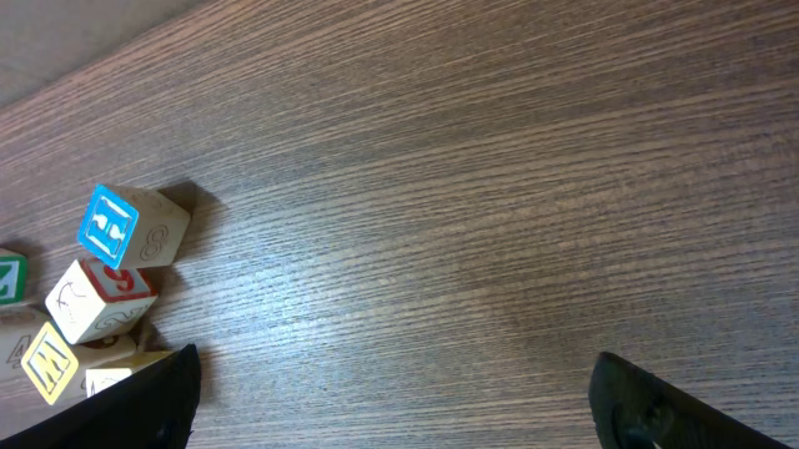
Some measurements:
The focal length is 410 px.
> Tell me whether the tree cube @ (x=134, y=225) is left or right of the end effector. Tell me briefly.
The tree cube @ (x=134, y=225)? left.
> how much to nudge the hand left or right for the baseball cube @ (x=23, y=319)
Answer in centimetres. Tell me briefly.
It comes to 20.8 centimetres to the left.
> Current distance from fingertips to the white picture cube @ (x=109, y=368) (centimetres)? Tell me briefly.
About 15.6 centimetres from the white picture cube @ (x=109, y=368).
> What's the approach-axis offset to the tree cube @ (x=134, y=225) from the fingertips (centimetres)? Tell me briefly.
I'd say 8.8 centimetres.
> how far do I still have to push forward to be even with the baseball cube @ (x=23, y=319)
Answer in centimetres. Tell me briefly.
The baseball cube @ (x=23, y=319): 10.7 centimetres.
